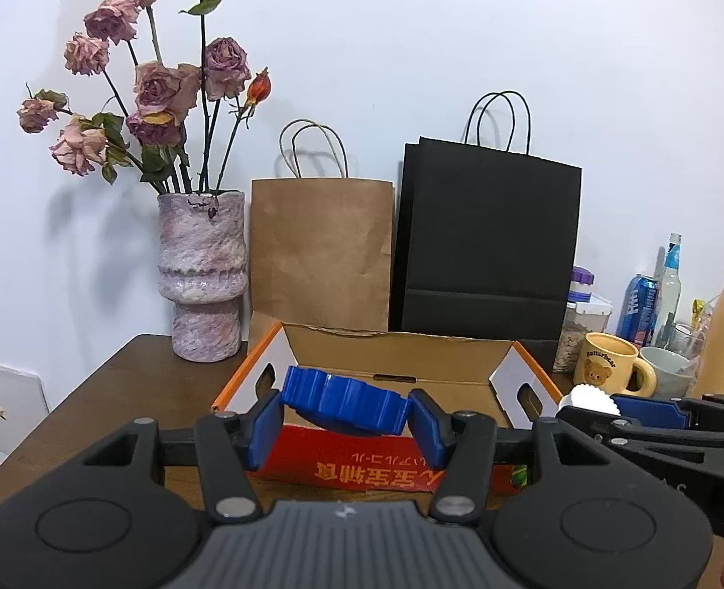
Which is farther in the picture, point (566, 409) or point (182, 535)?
point (566, 409)

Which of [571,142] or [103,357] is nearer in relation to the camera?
[571,142]

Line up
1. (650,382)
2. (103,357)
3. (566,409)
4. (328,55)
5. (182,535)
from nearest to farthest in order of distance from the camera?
(182,535), (566,409), (650,382), (328,55), (103,357)

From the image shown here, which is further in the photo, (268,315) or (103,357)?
(103,357)

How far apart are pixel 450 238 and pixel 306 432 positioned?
0.319 m

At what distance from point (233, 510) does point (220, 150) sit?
0.590 m

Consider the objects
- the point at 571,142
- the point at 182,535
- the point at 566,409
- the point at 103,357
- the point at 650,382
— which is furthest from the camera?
the point at 103,357

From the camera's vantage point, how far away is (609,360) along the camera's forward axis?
45.9 cm

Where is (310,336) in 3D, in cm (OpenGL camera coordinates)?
(-7.1, -5.7, -50.7)

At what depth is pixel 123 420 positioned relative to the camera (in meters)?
0.347

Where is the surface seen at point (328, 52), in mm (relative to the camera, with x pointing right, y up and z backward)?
(-50, 386, -505)

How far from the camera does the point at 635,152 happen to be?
1.858 feet

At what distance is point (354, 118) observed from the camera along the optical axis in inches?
21.26

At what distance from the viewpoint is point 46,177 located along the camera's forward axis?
516mm

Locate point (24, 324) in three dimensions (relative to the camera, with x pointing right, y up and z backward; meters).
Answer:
(-0.762, -0.061, -0.588)

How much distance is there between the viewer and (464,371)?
510 mm

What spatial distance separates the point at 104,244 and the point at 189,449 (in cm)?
64.9

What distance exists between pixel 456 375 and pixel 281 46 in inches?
22.63

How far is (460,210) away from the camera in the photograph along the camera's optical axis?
478 mm

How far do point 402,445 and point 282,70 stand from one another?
552mm

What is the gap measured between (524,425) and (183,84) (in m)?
0.539

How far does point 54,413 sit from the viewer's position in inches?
12.71

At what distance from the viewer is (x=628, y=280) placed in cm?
64.2
